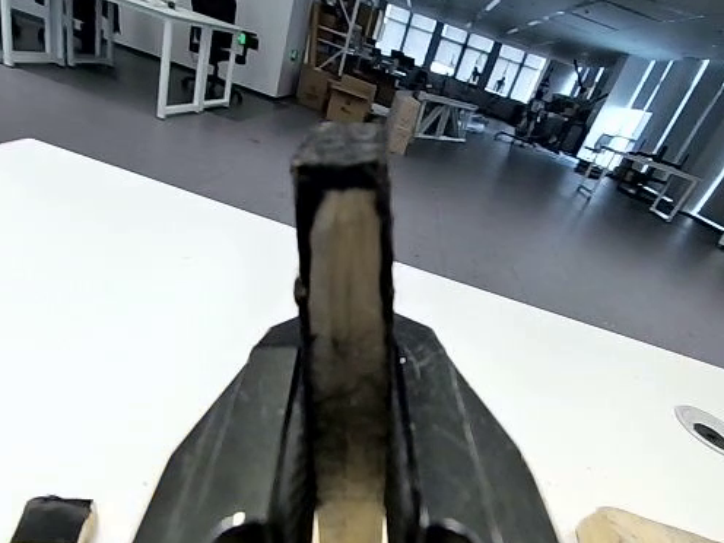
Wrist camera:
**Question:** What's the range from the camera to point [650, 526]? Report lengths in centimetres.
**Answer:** 21.4

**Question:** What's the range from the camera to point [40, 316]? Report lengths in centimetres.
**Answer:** 26.0

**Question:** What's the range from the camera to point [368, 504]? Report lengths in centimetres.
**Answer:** 7.3

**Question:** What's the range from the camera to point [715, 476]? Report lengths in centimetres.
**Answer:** 31.0

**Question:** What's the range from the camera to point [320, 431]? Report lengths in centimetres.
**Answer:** 6.9

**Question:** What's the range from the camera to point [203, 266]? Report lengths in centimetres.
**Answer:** 35.7

